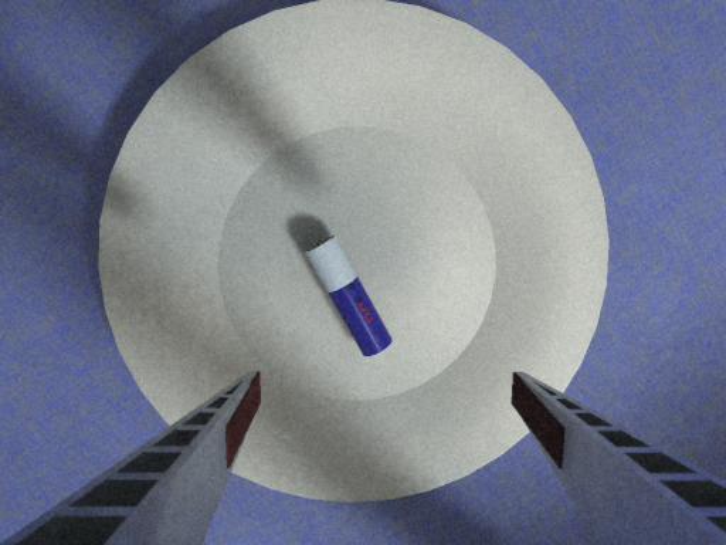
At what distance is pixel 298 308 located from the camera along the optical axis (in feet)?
0.846

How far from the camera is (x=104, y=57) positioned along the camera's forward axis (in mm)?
234

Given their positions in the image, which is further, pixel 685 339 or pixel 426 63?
pixel 685 339

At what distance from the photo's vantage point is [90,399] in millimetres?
267

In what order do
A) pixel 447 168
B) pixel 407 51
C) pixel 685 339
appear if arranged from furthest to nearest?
pixel 685 339 → pixel 447 168 → pixel 407 51

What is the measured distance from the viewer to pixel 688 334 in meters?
0.275

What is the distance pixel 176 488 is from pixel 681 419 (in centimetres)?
30.6

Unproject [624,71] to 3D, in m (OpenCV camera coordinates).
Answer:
(0.138, -0.106, 0.245)

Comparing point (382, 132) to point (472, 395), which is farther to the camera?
point (472, 395)

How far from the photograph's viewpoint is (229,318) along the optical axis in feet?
0.844

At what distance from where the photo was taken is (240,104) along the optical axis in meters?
0.229

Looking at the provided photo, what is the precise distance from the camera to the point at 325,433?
266 mm

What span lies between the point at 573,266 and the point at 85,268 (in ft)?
0.864

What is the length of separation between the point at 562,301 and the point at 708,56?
0.150 meters

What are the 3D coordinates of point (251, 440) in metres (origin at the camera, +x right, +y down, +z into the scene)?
(-0.062, 0.094, 0.261)

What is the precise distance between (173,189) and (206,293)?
0.057 metres

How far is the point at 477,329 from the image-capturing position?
265 mm
